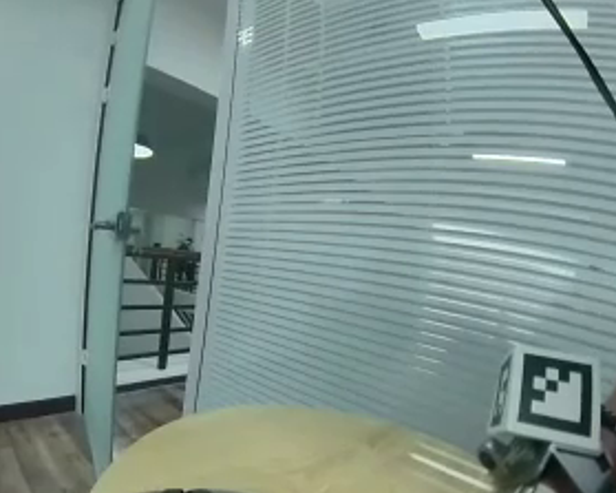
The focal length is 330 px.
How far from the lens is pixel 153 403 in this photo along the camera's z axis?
5.863 ft

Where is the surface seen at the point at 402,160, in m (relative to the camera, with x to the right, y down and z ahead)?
(0.197, -0.175, 0.734)

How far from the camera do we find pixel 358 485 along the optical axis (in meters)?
0.365

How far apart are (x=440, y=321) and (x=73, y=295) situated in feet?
5.289

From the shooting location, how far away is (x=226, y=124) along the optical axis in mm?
977

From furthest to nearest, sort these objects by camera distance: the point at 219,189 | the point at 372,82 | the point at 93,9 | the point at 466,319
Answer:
the point at 93,9
the point at 219,189
the point at 372,82
the point at 466,319

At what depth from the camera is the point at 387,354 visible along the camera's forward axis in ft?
2.294

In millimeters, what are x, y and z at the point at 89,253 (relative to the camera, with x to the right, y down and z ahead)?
(-1098, -1, 1465)

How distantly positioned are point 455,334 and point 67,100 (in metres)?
1.817

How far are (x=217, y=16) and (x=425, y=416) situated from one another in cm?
271.9

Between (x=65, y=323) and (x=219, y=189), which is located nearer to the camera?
(x=219, y=189)

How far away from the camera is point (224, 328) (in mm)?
915

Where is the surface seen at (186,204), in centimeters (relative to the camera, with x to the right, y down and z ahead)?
(-87.2, -33.6, 239.4)

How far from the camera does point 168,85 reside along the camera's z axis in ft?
6.866

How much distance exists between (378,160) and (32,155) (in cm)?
147.6

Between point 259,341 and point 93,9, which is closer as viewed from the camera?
point 259,341

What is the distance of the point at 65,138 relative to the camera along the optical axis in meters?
1.337

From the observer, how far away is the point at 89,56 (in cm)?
141.8

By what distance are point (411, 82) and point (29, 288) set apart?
166.6 centimetres

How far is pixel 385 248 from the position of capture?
28.88 inches

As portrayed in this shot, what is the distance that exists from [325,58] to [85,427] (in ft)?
6.170

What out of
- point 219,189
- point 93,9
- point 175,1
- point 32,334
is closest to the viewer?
point 219,189

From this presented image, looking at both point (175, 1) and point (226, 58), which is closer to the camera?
point (226, 58)
